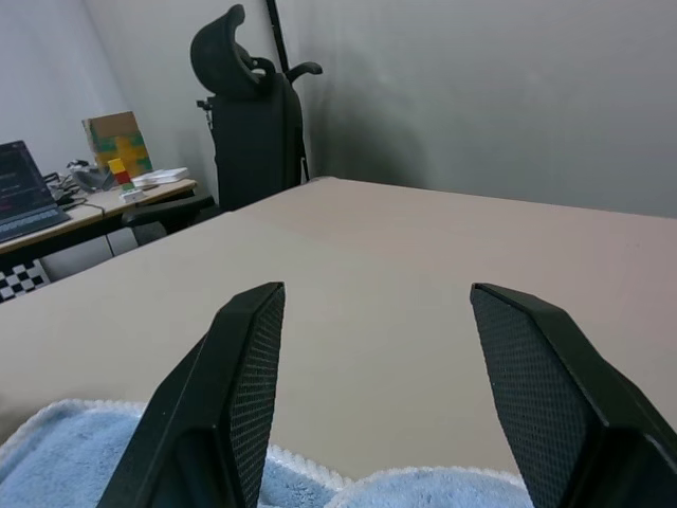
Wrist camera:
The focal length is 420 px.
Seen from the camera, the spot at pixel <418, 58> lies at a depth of eight hundred nine millimetres.
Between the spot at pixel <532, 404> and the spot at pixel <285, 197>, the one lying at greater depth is the spot at pixel <285, 197>.
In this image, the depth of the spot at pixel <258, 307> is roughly eighty-one millimetres.
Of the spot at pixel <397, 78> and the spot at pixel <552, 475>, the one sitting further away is the spot at pixel <397, 78>.
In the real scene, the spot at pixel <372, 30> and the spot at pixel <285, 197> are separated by four hundred one millimetres, point to point.
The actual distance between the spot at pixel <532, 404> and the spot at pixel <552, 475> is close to eleven millimetres.
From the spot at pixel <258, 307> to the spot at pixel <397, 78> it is eight hundred seventy millimetres.
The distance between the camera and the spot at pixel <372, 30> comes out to eight hundred fifty-six millimetres.
